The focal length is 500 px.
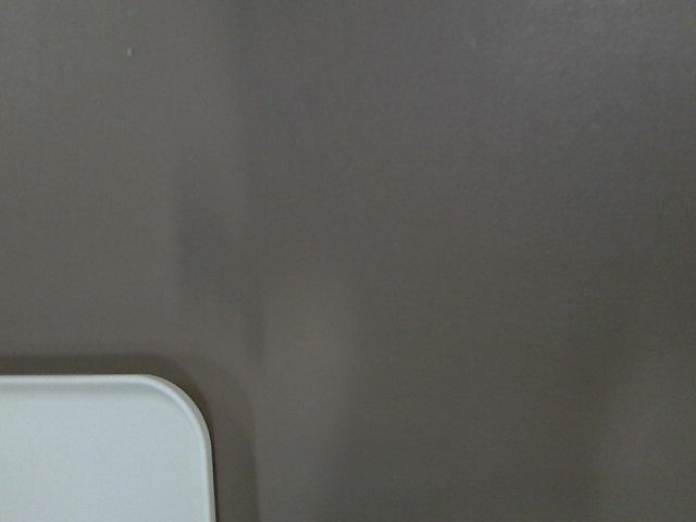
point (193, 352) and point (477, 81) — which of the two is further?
point (193, 352)

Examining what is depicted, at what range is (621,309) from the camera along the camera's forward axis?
0.196m

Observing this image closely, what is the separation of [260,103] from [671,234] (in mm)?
178

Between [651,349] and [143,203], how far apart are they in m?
0.231

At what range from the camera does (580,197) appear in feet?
0.652

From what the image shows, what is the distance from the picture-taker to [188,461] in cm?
23.8

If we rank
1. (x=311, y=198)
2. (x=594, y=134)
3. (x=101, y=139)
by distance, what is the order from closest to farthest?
(x=594, y=134) < (x=311, y=198) < (x=101, y=139)

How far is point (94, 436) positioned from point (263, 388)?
0.094 metres

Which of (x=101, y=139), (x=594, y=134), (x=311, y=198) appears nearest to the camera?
(x=594, y=134)

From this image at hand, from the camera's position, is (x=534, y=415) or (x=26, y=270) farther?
(x=26, y=270)

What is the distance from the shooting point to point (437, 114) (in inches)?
8.30

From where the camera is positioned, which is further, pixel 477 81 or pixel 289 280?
pixel 289 280

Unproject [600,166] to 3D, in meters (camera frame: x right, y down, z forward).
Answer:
(0.098, -0.036, 0.197)

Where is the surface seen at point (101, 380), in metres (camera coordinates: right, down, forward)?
(-0.120, 0.058, 0.243)

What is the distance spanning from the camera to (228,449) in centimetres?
23.5

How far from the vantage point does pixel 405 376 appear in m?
0.216

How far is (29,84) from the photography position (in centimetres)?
25.8

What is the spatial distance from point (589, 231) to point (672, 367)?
0.060 m

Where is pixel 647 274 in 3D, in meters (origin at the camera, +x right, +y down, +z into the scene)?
(0.115, 0.006, 0.194)

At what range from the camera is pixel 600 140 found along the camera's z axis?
197 mm

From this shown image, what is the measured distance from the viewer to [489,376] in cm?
20.8

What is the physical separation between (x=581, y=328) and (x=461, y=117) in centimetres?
9.8

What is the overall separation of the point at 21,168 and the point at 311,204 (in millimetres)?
159
